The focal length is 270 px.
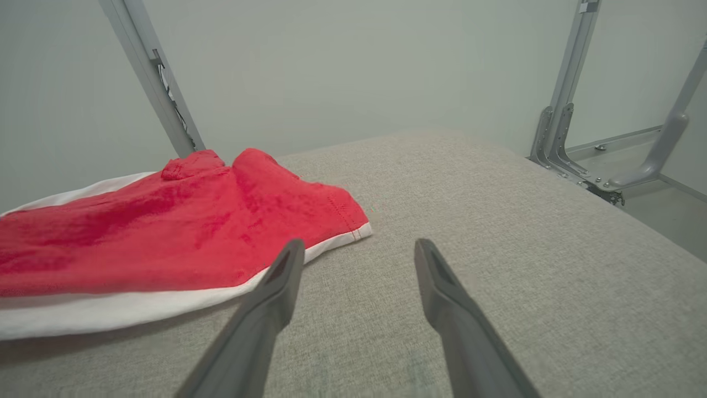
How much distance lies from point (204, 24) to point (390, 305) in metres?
0.64

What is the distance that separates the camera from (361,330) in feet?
0.50

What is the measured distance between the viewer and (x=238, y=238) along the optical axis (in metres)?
0.20

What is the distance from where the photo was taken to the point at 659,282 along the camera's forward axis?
0.516ft

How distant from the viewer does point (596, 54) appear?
0.72 meters

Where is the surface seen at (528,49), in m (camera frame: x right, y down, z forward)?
(0.452, -0.441, 0.685)

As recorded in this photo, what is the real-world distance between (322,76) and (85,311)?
0.61 m

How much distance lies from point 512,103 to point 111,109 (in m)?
0.99

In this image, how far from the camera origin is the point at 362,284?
17.5cm

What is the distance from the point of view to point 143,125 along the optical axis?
582 millimetres

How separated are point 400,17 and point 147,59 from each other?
53.1cm

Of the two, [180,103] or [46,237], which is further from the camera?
[180,103]

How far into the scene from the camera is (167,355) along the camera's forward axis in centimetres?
14.1

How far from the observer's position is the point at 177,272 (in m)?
0.17

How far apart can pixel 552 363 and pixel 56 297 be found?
0.28m

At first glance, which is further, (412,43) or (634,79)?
(634,79)

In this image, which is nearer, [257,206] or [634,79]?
[257,206]

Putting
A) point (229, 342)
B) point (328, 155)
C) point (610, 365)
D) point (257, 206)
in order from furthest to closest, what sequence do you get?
1. point (328, 155)
2. point (257, 206)
3. point (610, 365)
4. point (229, 342)

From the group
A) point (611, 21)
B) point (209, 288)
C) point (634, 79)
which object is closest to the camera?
point (209, 288)

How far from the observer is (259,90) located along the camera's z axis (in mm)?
602

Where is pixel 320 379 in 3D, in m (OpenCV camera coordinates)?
(-0.016, 0.078, 0.132)

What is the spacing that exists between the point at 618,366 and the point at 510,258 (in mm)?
79

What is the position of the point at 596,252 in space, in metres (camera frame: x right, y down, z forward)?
(0.170, 0.022, 0.185)
